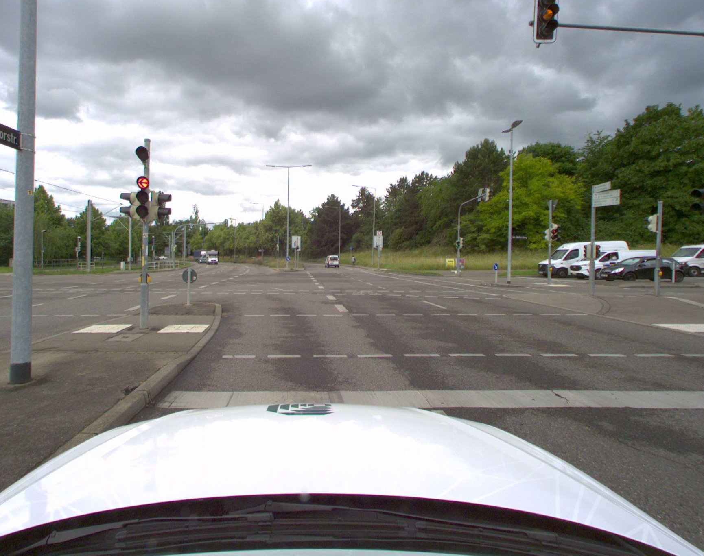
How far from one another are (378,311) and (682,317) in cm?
695

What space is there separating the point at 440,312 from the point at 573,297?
6473 mm

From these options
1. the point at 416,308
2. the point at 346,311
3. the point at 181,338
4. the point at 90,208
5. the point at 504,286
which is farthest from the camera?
the point at 90,208

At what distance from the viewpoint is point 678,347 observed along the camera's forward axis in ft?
23.9

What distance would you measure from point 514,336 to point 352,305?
17.4ft

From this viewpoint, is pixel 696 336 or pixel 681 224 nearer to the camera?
pixel 696 336

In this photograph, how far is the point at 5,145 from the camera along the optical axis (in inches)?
141

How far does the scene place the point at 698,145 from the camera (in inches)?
1785

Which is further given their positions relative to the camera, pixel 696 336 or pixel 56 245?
pixel 56 245

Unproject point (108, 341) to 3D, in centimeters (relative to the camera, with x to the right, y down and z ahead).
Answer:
(-432, 113, 651)

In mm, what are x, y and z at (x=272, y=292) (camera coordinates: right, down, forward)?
(-3474, 603, 16459)

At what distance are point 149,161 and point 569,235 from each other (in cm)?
5045

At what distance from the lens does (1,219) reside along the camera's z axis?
4994cm

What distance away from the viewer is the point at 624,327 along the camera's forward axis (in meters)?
9.11

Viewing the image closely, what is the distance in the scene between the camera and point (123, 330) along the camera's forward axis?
745cm

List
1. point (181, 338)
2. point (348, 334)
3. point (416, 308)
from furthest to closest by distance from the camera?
1. point (416, 308)
2. point (348, 334)
3. point (181, 338)

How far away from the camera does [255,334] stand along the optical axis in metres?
7.53

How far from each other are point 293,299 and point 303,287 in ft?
20.4

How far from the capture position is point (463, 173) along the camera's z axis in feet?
185

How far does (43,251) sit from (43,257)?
1.73 meters

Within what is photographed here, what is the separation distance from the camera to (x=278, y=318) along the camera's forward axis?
9542 millimetres

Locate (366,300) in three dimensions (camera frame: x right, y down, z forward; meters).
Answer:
(0.39, 0.75, 13.82)

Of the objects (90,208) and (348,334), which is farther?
(90,208)
